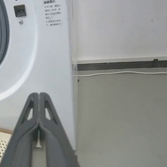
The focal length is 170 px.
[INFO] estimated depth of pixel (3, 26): 338 mm
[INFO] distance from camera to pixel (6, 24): 339 mm
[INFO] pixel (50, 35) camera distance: 338 mm
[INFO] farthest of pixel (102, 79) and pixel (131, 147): pixel (102, 79)
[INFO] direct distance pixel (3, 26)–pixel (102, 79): 685 mm
